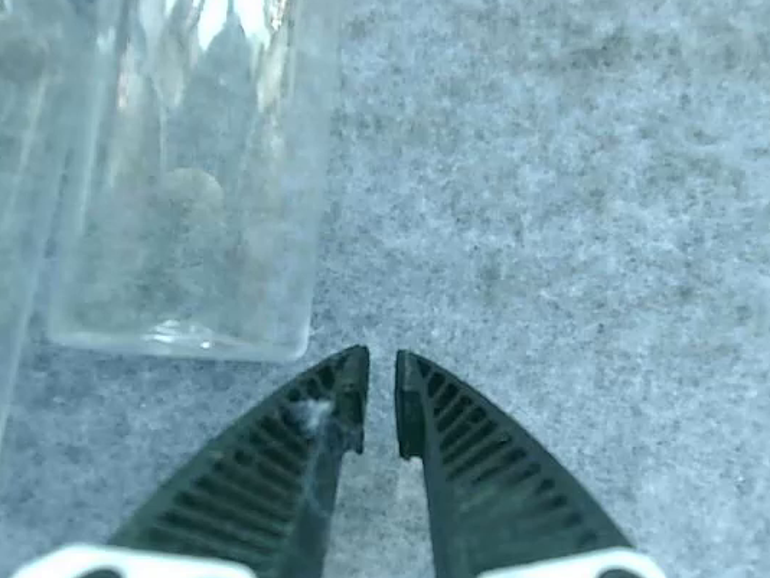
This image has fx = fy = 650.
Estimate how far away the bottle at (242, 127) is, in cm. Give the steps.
True size ≈ 4.8 cm
Edge pixels: (91, 110), (326, 137)
Size in the image = √((326 − 91)² + (137 − 110)²) = 237 px
Depth = focal length × true size ÷ size in the image = 650 × 4.8 ÷ 237 = 13.2 cm
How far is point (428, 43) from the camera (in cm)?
14.2
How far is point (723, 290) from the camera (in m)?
0.14
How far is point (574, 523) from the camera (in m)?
0.08
